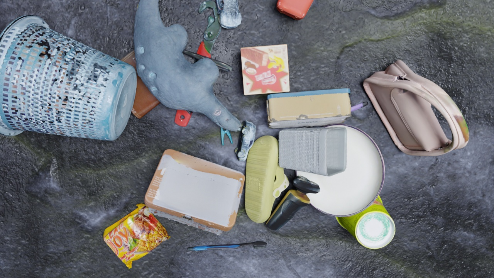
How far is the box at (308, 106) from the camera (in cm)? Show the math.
Opposite edges: (266, 111), (351, 104)
Actual span parallel to the image plane ≈ 17.6 cm
Apparent span = sqrt((351 - 266)^2 + (111 - 104)^2) = 85 px
Focal length ≈ 350 px
Depth = focal length * actual span / apparent span = 350 * 17.6 / 85 = 72.5 cm
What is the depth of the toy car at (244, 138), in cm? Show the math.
Opposite edges: (251, 122), (240, 161)
Actual span parallel to the image plane ≈ 8.9 cm
Apparent span = sqrt((251 - 240)^2 + (161 - 122)^2) = 41 px
Depth = focal length * actual span / apparent span = 350 * 8.9 / 41 = 76.0 cm
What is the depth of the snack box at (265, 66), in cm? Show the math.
Opposite edges: (263, 46), (267, 93)
Actual span parallel to the image plane ≈ 9.8 cm
Apparent span = sqrt((267 - 263)^2 + (93 - 46)^2) = 47 px
Depth = focal length * actual span / apparent span = 350 * 9.8 / 47 = 73.0 cm
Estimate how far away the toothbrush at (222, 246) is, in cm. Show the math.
Opposite edges: (187, 247), (266, 244)
Actual span parallel to the image plane ≈ 18.7 cm
Apparent span = sqrt((266 - 187)^2 + (247 - 244)^2) = 79 px
Depth = focal length * actual span / apparent span = 350 * 18.7 / 79 = 82.8 cm
